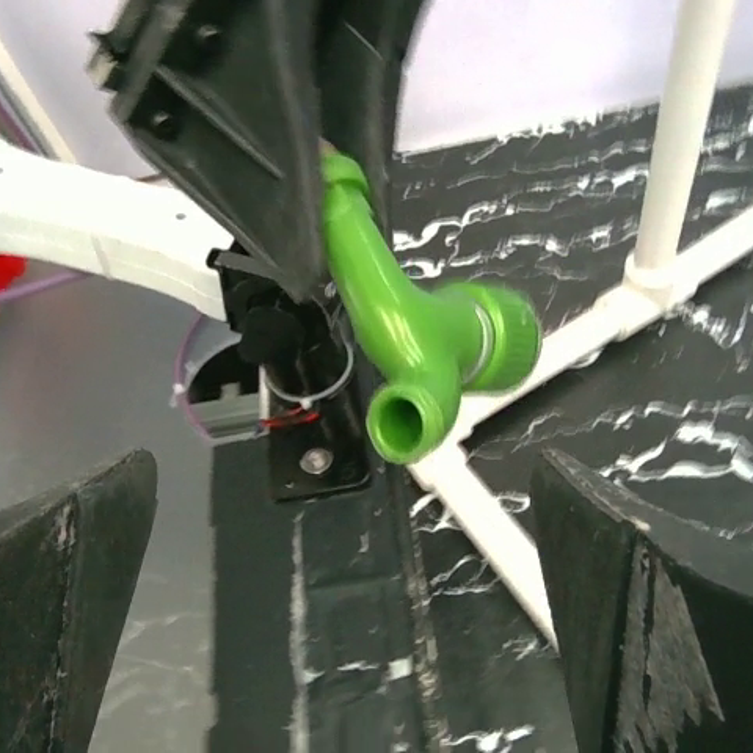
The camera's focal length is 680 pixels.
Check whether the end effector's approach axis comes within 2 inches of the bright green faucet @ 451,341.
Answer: Yes.
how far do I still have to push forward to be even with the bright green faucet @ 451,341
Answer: 5.1 centimetres.
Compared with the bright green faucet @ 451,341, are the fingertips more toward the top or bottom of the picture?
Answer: Bottom.
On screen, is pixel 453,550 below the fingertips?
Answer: Yes.
